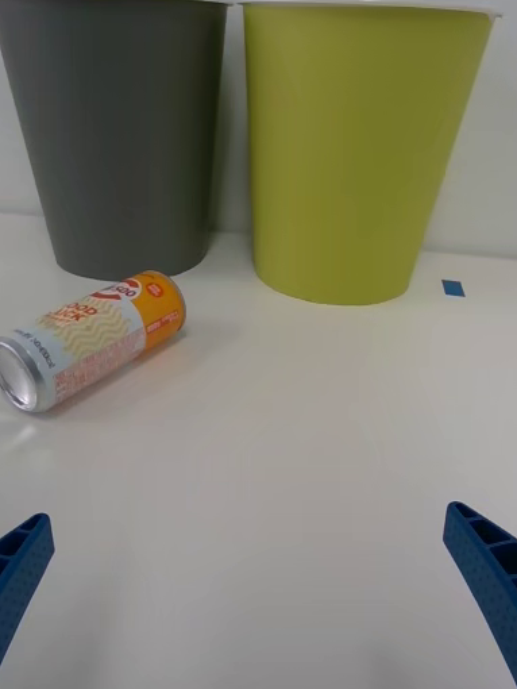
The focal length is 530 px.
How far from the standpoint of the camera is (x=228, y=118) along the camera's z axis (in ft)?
1.880

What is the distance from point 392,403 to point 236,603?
183 mm

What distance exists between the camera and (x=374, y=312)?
1.575 ft

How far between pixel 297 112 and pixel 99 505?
1.053 feet

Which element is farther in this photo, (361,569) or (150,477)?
(150,477)

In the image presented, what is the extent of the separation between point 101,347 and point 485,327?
1.068 feet

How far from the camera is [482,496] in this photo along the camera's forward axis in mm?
289

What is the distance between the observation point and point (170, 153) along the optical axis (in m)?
0.469

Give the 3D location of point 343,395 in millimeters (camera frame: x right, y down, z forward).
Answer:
(59, 35, 365)

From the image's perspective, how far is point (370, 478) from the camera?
0.296 m

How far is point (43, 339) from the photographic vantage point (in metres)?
0.311

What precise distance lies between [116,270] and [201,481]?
0.287 meters

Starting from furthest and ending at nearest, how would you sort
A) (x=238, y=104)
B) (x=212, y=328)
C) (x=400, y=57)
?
(x=238, y=104) → (x=212, y=328) → (x=400, y=57)

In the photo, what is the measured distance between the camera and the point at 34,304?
0.459m

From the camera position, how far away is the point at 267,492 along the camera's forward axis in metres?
0.283

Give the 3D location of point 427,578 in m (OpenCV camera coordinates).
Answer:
(0.078, 0.109, 0.241)

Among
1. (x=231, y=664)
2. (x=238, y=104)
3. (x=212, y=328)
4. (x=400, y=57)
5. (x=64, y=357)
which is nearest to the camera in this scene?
(x=231, y=664)

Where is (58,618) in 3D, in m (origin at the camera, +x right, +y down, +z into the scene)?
(-0.084, 0.115, 0.213)

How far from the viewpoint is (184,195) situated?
0.503m

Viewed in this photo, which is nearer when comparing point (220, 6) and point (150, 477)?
point (150, 477)

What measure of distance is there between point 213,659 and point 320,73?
1.241 ft

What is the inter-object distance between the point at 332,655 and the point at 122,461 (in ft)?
0.500

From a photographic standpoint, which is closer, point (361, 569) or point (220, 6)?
point (361, 569)
